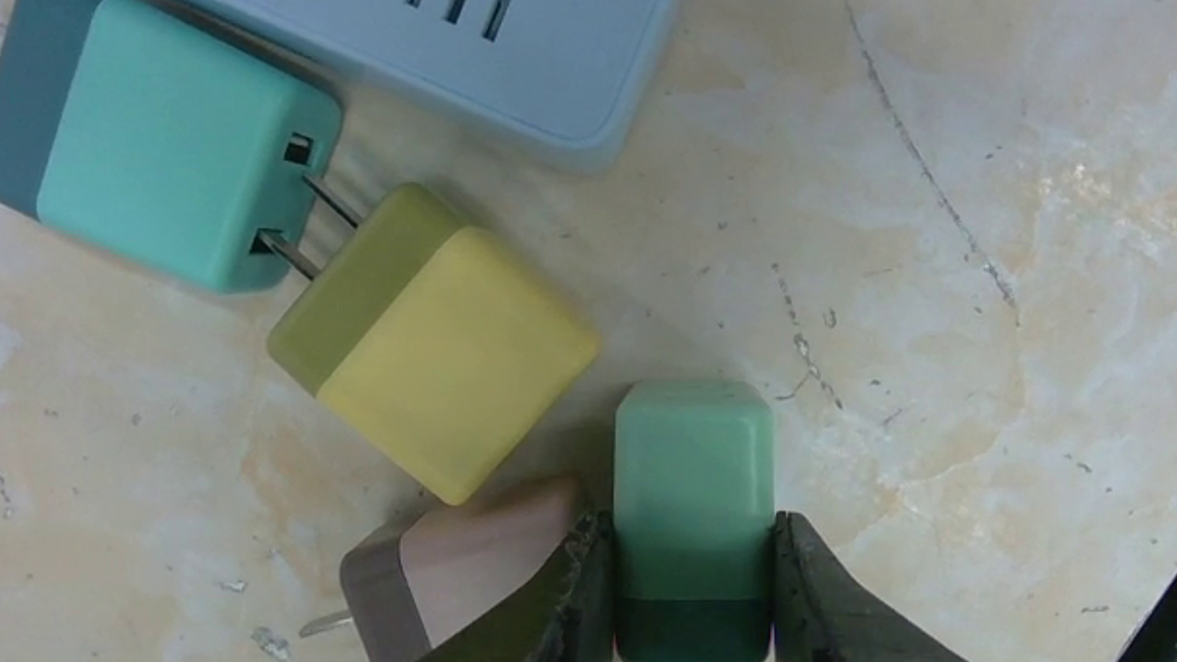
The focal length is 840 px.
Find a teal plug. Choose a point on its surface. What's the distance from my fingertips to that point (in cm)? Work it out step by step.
Where the fingertips would meet: pixel (697, 537), depth ~ 14.9 cm
Teal plug: pixel (150, 146), depth ~ 13.8 cm
Ahead = object depth - fingertip depth = 13.8 - 14.9 = -1.1 cm
Right of the fingertips ~ -9.1 cm
Down from the fingertips ~ -6.6 cm
Distance = sqrt(ahead**2 + right**2 + down**2) = sqrt((-1.1)**2 + (-9.1)**2 + (-6.6)**2) = 11.3 cm
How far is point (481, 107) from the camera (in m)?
0.13
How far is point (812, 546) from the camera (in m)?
0.13
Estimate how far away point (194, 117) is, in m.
0.14
